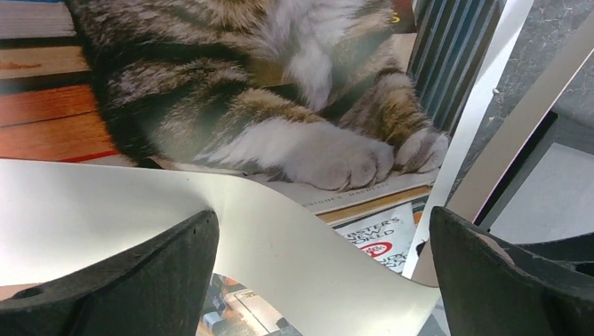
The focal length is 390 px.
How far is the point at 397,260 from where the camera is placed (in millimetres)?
238

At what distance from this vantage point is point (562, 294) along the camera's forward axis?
0.06m

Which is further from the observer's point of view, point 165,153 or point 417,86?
point 417,86

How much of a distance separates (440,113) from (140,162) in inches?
5.08

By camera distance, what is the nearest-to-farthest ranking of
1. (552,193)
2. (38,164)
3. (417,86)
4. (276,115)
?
(38,164), (276,115), (417,86), (552,193)

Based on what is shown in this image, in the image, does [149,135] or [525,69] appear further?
[525,69]

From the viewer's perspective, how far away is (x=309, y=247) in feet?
0.54

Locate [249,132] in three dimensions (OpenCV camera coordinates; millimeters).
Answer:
(-17, -13, 138)

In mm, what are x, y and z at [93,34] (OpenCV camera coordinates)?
(-52, -34, 102)

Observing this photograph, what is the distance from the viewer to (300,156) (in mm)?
155

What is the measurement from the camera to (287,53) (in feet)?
0.41

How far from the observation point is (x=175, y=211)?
0.14 m

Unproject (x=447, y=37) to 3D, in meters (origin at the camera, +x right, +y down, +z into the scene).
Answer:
(0.061, -0.053, 0.151)

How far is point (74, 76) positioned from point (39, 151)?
0.083 feet

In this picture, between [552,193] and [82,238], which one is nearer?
[82,238]

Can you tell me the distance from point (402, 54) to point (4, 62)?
123mm

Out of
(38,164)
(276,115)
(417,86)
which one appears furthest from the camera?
(417,86)

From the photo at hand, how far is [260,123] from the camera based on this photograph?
13.8cm

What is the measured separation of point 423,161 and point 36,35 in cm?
16.1

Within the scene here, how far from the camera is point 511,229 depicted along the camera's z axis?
11.47 inches

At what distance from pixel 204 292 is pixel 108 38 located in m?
0.09

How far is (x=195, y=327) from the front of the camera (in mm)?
127

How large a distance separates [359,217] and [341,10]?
105mm
